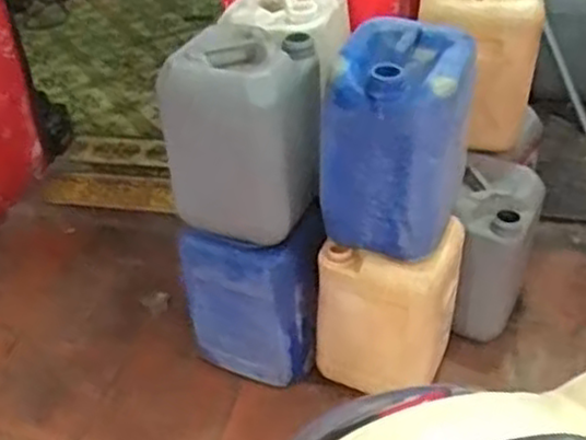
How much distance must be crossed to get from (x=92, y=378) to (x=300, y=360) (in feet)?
1.584

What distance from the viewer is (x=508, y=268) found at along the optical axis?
1.874 meters

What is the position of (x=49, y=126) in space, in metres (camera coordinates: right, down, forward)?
(-0.830, -0.319, 2.720)

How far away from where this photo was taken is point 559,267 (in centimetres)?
216.1

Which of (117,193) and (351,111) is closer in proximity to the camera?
(351,111)

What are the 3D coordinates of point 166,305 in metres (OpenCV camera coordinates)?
(-0.317, 0.216, 2.013)

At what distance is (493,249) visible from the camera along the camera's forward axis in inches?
71.29

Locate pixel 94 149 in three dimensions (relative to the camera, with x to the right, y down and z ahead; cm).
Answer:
(-67.4, -23.9, 271.1)

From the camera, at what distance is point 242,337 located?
1.758 m

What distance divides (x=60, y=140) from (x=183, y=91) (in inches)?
51.39

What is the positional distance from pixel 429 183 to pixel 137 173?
4.239 feet

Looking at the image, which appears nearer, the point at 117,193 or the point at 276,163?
the point at 276,163

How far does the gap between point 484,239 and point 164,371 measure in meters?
0.800

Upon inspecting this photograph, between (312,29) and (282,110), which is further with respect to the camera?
(312,29)

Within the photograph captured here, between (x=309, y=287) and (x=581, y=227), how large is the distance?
3.607ft

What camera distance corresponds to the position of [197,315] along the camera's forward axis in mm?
1775

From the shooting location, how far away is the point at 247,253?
1.685 meters

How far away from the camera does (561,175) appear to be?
7.939 ft

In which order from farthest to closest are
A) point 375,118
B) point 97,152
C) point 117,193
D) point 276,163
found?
point 97,152 → point 117,193 → point 276,163 → point 375,118

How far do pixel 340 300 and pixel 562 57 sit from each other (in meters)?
1.549

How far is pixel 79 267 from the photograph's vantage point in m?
2.106

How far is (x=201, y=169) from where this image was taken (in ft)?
5.118

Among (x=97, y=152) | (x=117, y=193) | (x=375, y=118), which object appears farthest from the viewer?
(x=97, y=152)
